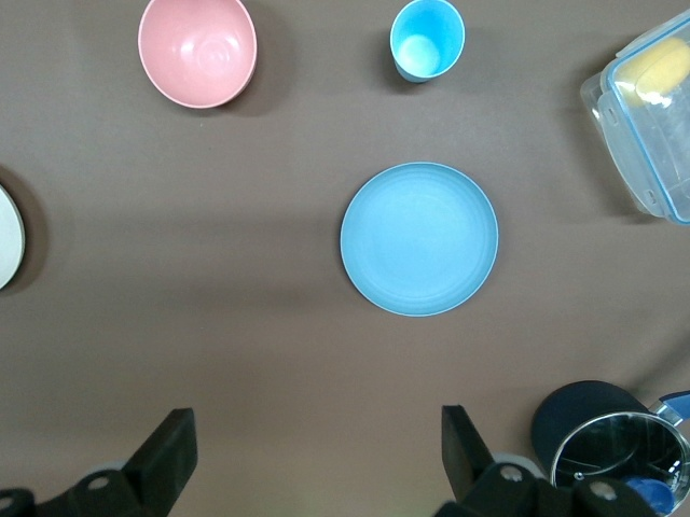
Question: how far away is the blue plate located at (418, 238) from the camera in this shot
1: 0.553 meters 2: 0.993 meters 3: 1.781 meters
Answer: 1

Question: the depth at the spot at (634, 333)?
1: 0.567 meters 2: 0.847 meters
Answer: 1

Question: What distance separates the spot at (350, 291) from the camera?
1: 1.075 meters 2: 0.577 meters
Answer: 2

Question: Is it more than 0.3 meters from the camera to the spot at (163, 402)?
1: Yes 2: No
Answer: 1

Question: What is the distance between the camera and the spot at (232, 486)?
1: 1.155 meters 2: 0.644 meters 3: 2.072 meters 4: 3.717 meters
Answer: 2

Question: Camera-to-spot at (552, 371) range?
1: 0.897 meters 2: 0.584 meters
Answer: 2

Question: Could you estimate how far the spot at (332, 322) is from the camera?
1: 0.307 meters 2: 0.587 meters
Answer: 2

